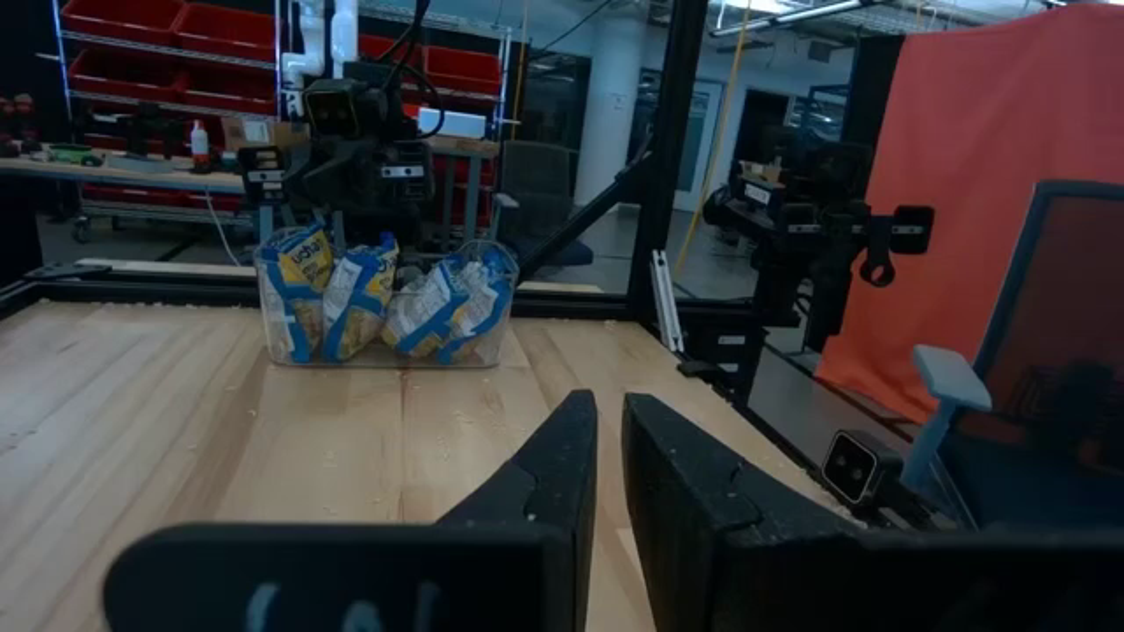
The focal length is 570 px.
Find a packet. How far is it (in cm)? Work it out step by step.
Location: (360, 287)
Opposite edges: (328, 287), (387, 305)
Size in the image = sqrt((387 - 328)^2 + (305 - 287)^2) = 62 px
True size: about 5.6 cm
Depth = focal length * true size / size in the image = 570 * 5.6 / 62 = 51.5 cm
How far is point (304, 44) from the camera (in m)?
2.406
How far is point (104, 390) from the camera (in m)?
0.466
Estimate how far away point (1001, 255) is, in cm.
212.0
